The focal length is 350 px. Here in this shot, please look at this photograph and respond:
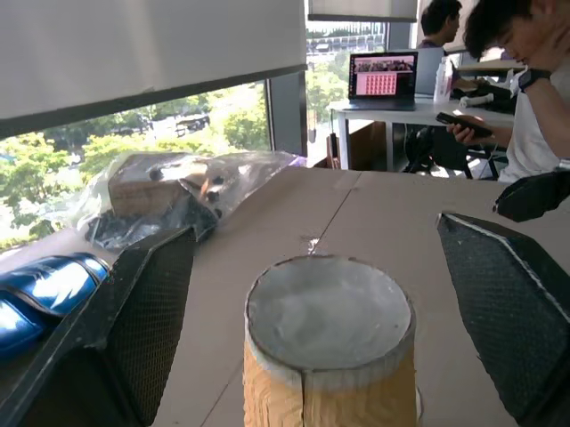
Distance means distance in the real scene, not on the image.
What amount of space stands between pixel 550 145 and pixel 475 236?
1005 mm

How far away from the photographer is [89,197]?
1.610 ft

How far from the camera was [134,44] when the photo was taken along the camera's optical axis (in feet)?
2.427

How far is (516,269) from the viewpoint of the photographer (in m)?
0.068

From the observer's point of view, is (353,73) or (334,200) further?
(353,73)

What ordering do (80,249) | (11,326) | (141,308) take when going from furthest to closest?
1. (80,249)
2. (11,326)
3. (141,308)

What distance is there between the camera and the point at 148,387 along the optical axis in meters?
0.066

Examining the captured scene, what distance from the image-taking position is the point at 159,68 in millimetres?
809

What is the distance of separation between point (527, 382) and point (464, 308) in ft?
0.086

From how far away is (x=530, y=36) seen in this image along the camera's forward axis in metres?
0.862

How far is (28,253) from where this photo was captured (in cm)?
45.9

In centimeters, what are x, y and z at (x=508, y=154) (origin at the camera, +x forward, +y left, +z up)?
(94.9, -61.6, 17.2)

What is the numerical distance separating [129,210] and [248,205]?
17.8 cm

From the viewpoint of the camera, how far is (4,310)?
0.276 m

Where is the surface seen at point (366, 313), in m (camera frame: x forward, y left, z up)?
(0.094, -0.022, -0.026)

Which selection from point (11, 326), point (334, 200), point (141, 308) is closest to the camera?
point (141, 308)

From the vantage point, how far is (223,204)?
53.5cm

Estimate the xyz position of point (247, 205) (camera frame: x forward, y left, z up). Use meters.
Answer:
(0.563, 0.061, 0.017)

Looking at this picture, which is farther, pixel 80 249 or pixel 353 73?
pixel 353 73

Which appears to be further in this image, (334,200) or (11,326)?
(334,200)

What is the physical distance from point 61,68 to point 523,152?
1.090 meters

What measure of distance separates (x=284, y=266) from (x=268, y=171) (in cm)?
52.7

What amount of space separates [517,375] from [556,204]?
0.225 metres
